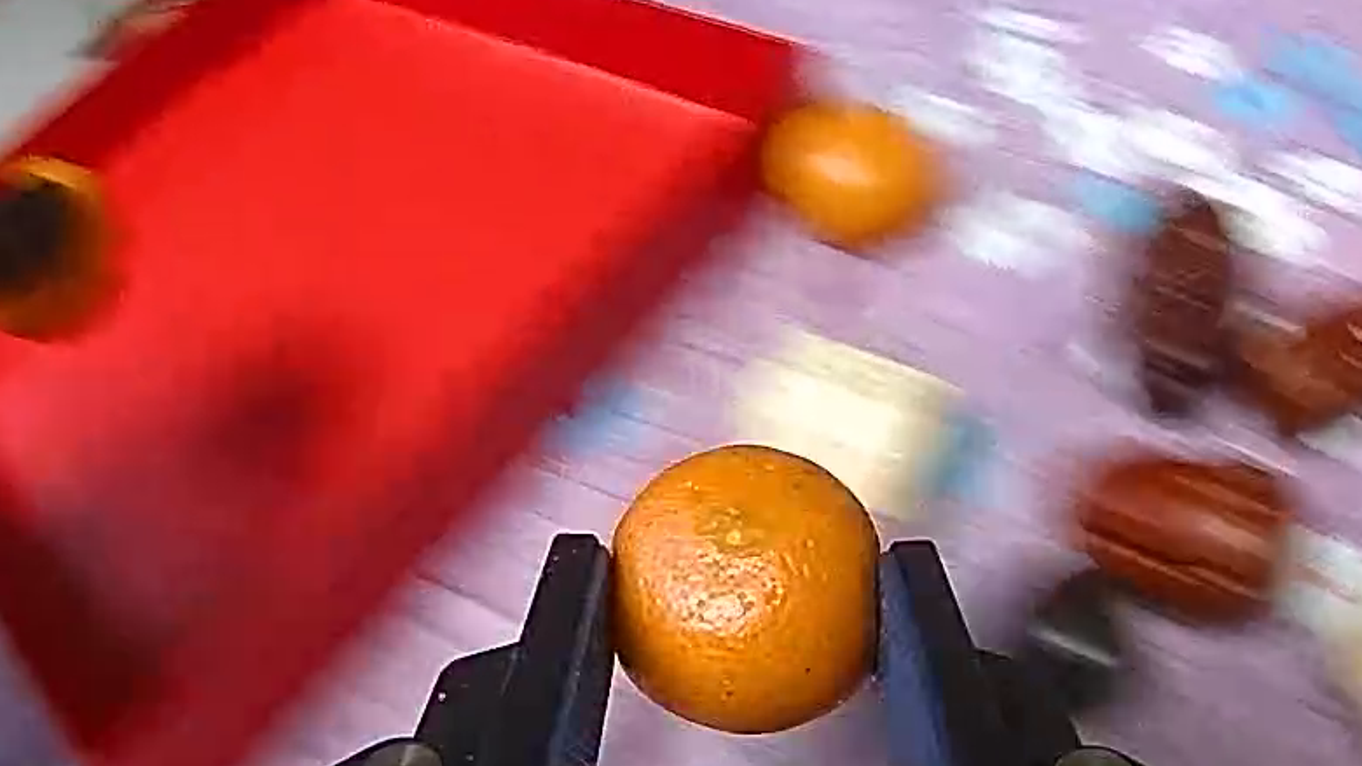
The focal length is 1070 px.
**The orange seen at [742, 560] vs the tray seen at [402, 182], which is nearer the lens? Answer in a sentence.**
The orange sits closer.

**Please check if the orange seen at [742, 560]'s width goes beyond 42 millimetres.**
No.

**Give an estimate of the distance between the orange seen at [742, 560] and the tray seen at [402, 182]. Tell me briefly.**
Looks like 230 millimetres.

